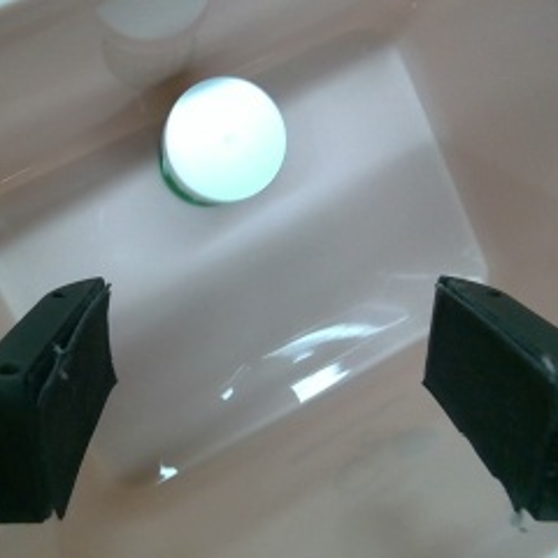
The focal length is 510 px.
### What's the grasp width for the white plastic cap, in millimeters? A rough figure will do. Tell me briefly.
41 millimetres, roughly.

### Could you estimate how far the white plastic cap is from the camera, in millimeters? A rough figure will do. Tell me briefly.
Looks like 164 millimetres.

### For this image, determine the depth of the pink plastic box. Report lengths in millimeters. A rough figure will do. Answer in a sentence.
Its depth is about 228 millimetres.

